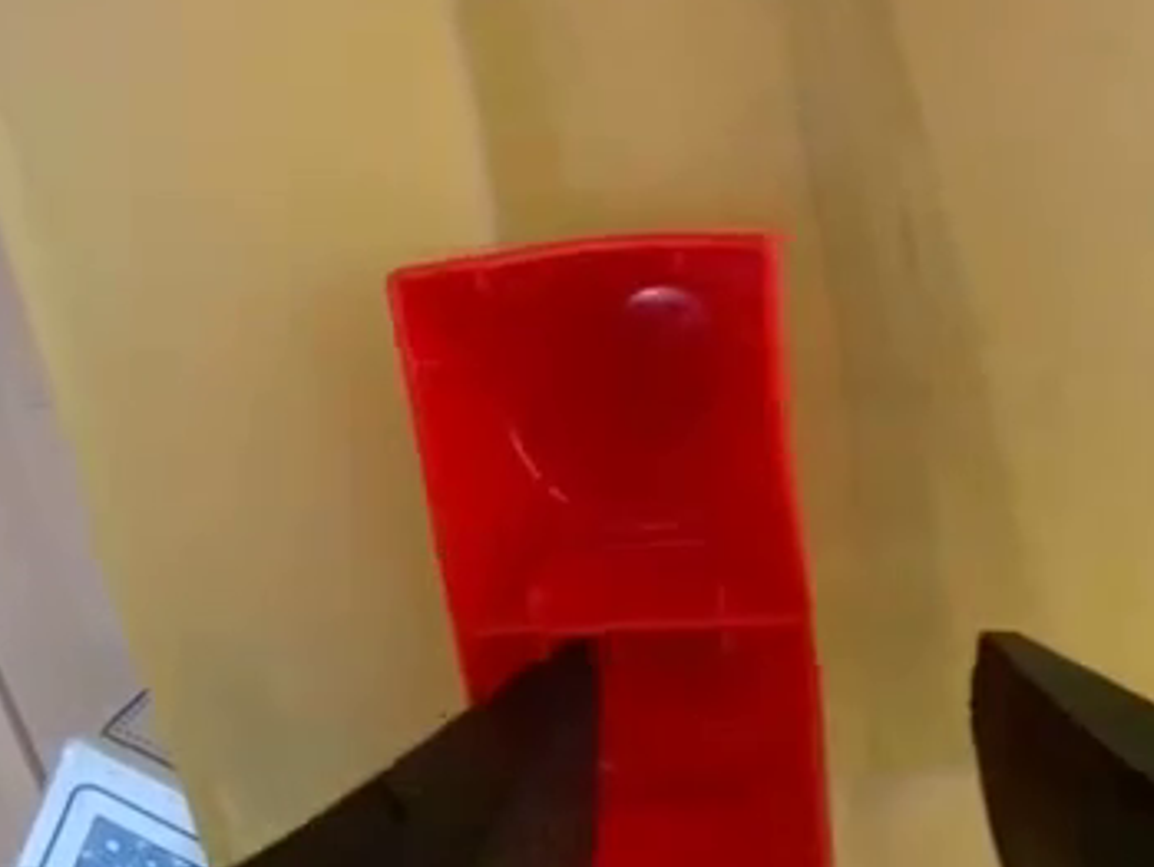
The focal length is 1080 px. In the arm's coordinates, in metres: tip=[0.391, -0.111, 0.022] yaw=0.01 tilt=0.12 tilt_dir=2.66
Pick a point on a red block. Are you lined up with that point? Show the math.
Red block: at (616, 554)
Spot straight below the gripper: (812, 697)
Offset right in the picture ≈ -0.018 m
Offset up in the picture ≈ 0.019 m
Picture right, in the arm's axes = (cos(yaw), sin(yaw)) = (cos(0.01), sin(0.01)) = (1.000, 0.010)
Picture up, in the arm's axes = (-sin(yaw), cos(yaw)) = (-0.010, 1.000)
Move = offset right * picture right + offset up * picture up = -0.018 * (1.000, 0.010) + 0.019 * (-0.010, 1.000) = (-0.018, 0.019) m
Goal = tip + move = (0.391, -0.111) + (-0.018, 0.019) = (0.373, -0.092) m
Distance to move = sqrt((-0.018)^2 + 0.019^2) = 0.026 m
Lined up (within 0.02 m)? 0.026 >= 0.02, so no
